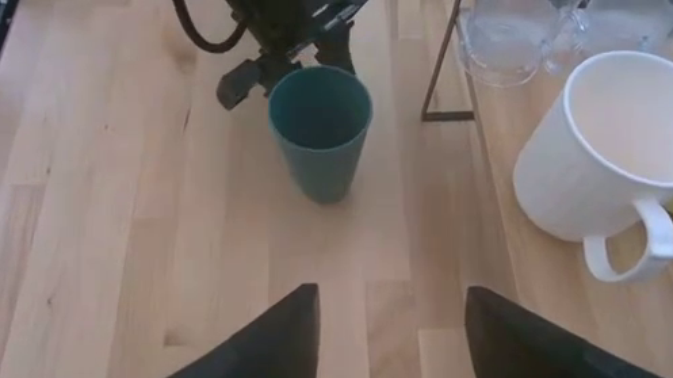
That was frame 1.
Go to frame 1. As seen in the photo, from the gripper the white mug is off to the right.
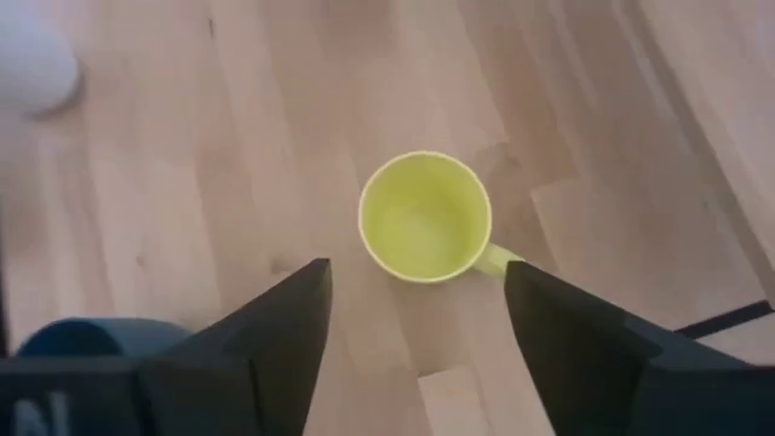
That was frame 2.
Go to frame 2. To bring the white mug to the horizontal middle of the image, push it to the right.
